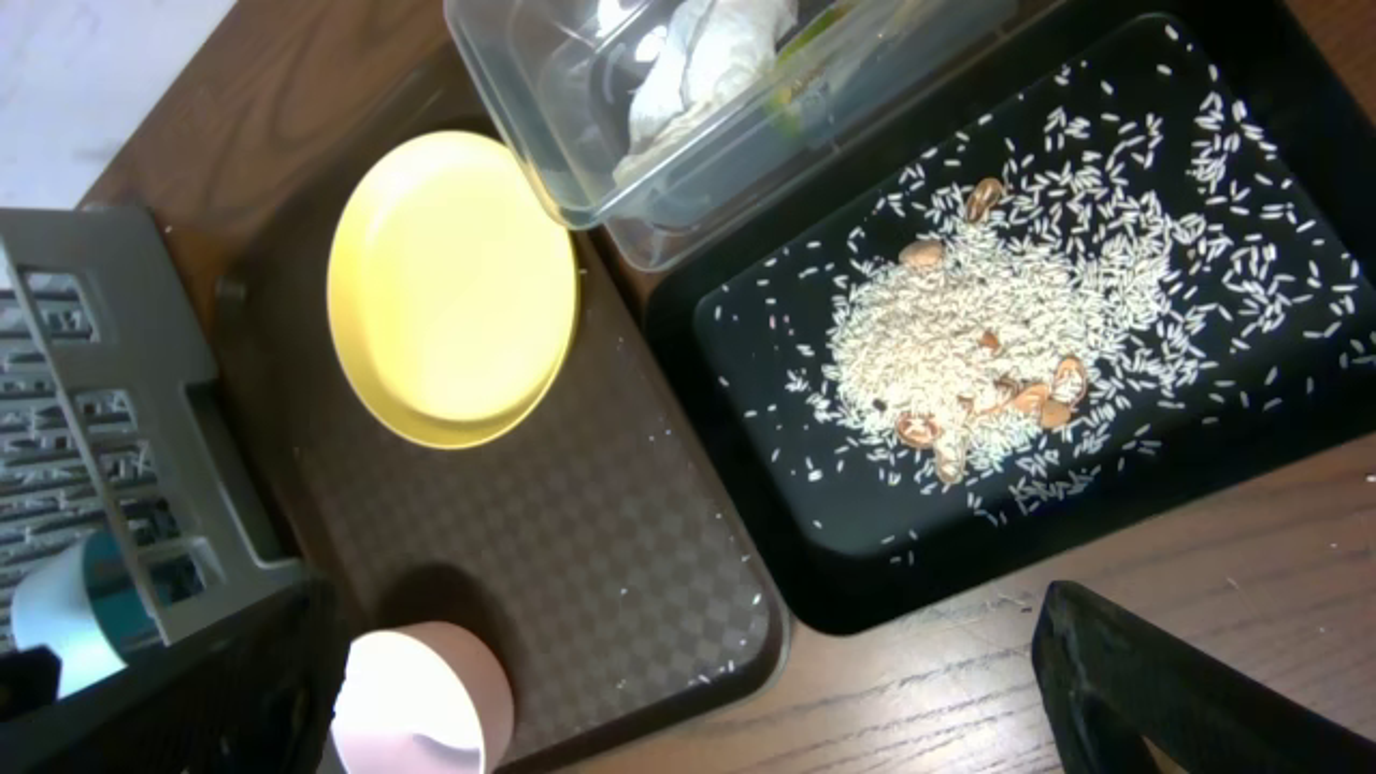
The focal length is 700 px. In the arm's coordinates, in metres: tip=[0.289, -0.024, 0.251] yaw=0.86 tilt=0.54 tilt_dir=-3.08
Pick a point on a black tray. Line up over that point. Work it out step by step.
Black tray: pixel (843, 581)
Where the gripper would land: (896, 433)
Offset right in the picture ≈ -0.026 m
Offset up in the picture ≈ -0.076 m
Picture right, in the arm's axes = (cos(yaw), sin(yaw)) = (cos(0.86), sin(0.86)) = (0.652, 0.758)
Picture up, in the arm's axes = (-sin(yaw), cos(yaw)) = (-0.758, 0.652)
Move = offset right × picture right + offset up × picture up = -0.026 × (0.652, 0.758) + (-0.076) × (-0.758, 0.652) = (0.041, -0.069) m
Goal = tip + move = (0.289, -0.024) + (0.041, -0.069) = (0.330, -0.093) m
Length of the move = √(0.041² + (-0.069)²) = 0.080 m
Already lined up (within 0.02 m)? 0.080 ≥ 0.02, so no
